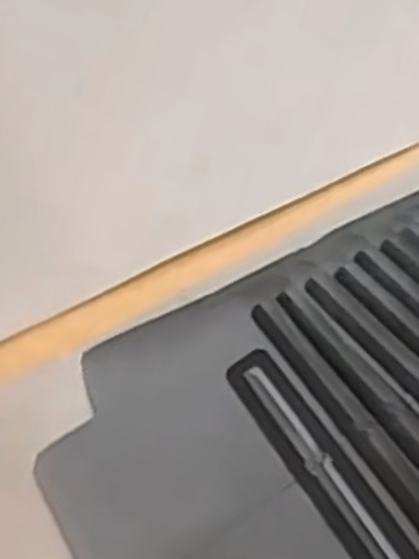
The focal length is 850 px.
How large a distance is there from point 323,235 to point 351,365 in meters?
0.105

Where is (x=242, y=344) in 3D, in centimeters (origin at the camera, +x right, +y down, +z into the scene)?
(2.1, 4.0, 52.3)

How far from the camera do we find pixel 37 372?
54.3 centimetres

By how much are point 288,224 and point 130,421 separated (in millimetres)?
166

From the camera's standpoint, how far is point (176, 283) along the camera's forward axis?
0.560m

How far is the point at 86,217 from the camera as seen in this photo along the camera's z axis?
64.8 cm

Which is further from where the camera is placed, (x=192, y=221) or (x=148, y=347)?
(x=192, y=221)

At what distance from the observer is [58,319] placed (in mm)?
562

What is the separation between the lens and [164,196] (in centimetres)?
63.0

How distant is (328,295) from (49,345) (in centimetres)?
17.7

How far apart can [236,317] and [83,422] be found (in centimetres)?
11.1

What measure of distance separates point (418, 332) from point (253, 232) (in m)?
0.136

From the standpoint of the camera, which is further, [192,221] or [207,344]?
[192,221]

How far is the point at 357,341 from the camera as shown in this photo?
19.97 inches

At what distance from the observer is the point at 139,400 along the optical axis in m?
0.523

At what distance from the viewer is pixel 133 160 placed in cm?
64.3

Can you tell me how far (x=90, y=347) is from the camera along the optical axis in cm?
54.5

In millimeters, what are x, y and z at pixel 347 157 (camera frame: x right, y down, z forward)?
(97, -86, 592)

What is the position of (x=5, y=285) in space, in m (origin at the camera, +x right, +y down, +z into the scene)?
(-0.149, 0.004, 0.656)

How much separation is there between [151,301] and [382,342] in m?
0.151
